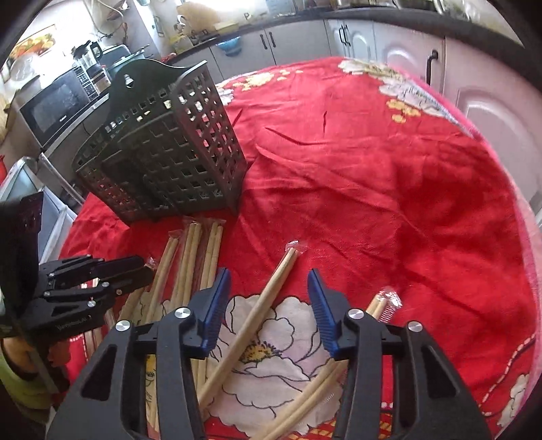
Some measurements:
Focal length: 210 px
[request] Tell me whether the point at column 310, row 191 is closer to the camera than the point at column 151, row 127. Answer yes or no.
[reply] No.
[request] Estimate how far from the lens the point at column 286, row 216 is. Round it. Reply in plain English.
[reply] Around 16cm.
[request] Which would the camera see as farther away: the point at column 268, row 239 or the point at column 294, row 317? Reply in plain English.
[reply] Looks like the point at column 268, row 239.
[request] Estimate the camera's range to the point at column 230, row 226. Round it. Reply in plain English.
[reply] About 18cm.
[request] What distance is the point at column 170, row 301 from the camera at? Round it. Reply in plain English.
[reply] Close to 15cm.
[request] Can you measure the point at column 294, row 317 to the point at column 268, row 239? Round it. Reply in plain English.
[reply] That's roughly 6cm.
